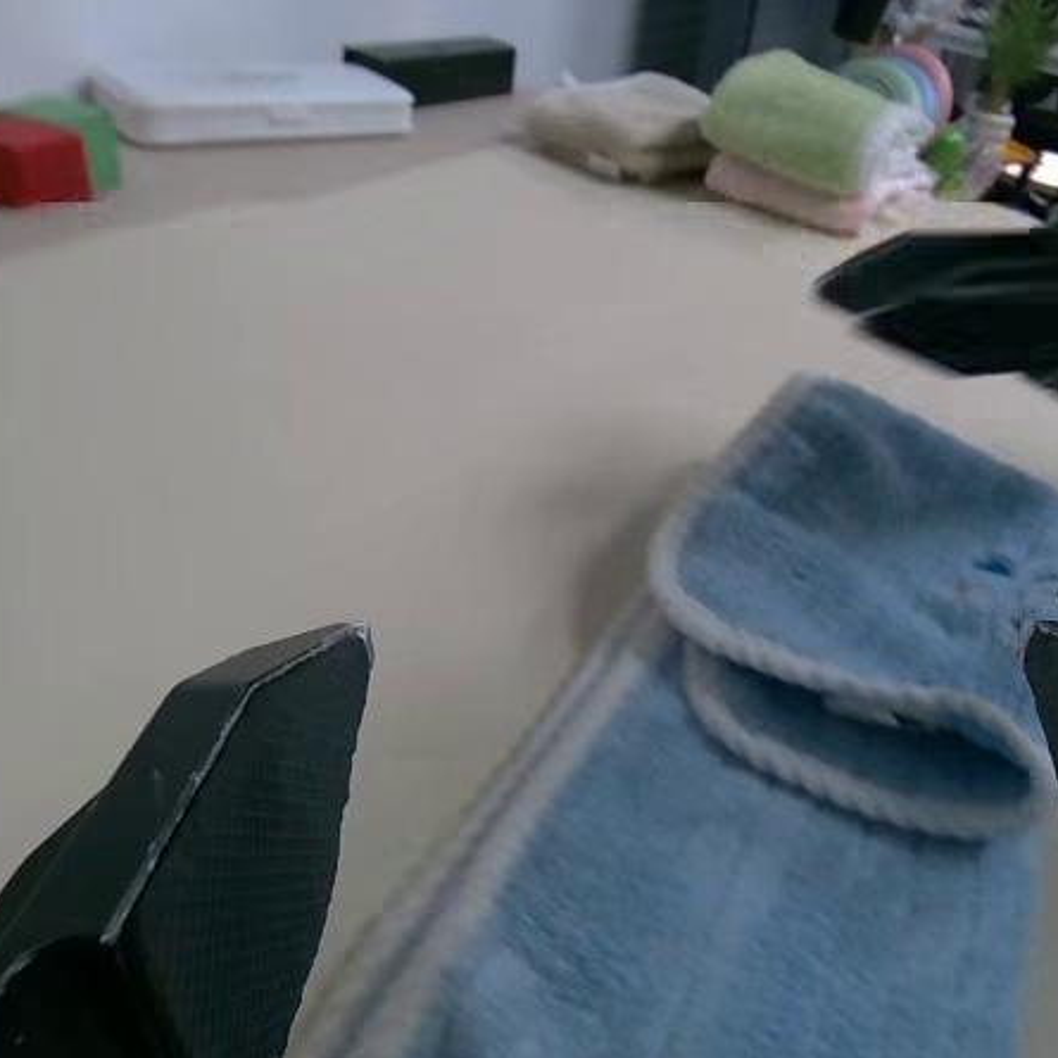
[INFO] est. length of the towel at [783, 112]: 0.134 m.
[INFO] the towel at [783, 112] depth (from camera): 0.602 m.
